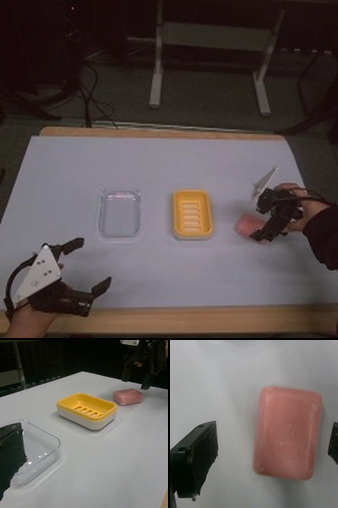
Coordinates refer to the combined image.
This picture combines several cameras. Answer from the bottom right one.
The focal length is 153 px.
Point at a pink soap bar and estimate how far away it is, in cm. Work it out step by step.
Location: (287, 441)
Edge pixels: (282, 477), (292, 388)
Span in pixels = √((292 - 282)² + (477 - 388)²) = 90 px
Actual span ≈ 7.5 cm
Distance from the camera = focal length · actual span / span in pixels = 153 · 7.5 / 90 = 12.8 cm
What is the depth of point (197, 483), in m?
0.071
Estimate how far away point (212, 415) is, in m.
0.155
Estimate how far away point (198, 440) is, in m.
0.074
